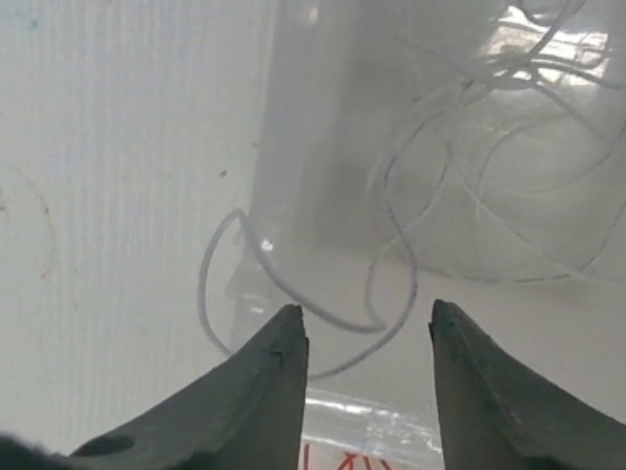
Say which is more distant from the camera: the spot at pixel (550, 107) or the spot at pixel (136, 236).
The spot at pixel (136, 236) is more distant.
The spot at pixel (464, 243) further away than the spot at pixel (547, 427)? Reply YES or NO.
YES.
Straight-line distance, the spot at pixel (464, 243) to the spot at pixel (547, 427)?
It comes to 0.151 metres.
